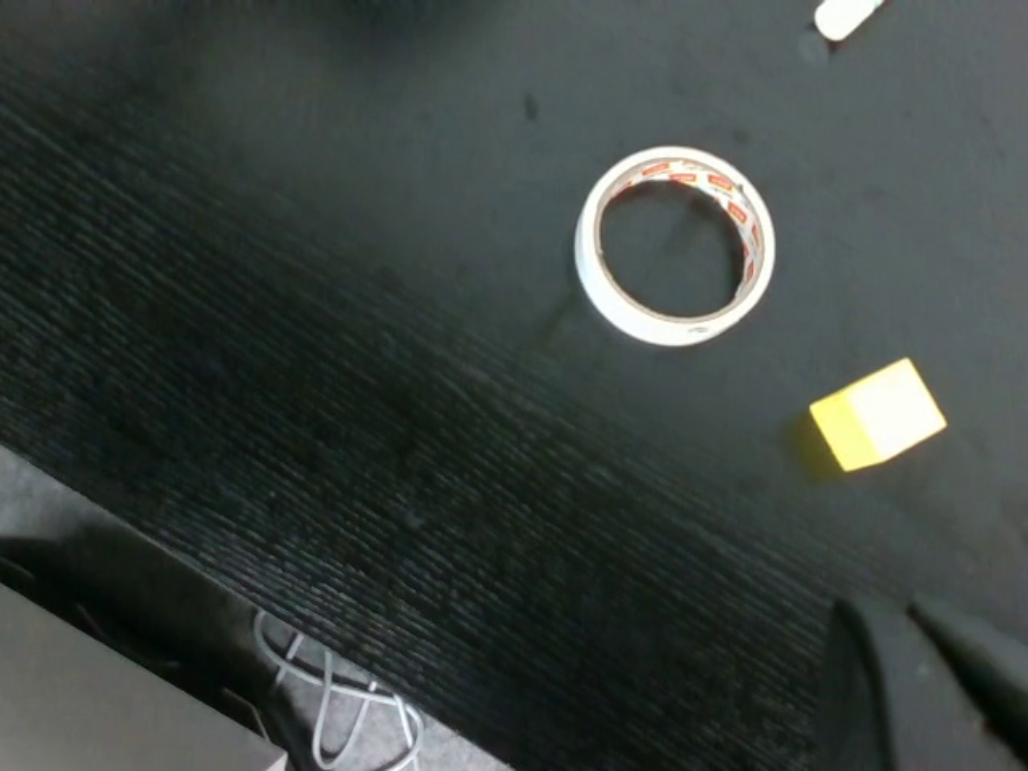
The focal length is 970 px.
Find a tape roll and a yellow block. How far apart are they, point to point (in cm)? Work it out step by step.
Tape roll: pixel (598, 265), depth ≈ 44.7 cm
Yellow block: pixel (879, 412), depth ≈ 43.9 cm
Difference in the image plane ≈ 14.2 cm
Depth difference = 44.7 − 43.9 = 0.8 cm
Total distance = √(difference in the image plane² + depth difference²) = √(14.2² + 0.8²) = 14.2 cm
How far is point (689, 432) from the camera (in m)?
0.459
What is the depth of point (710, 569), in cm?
44.8
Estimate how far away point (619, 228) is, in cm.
47.6
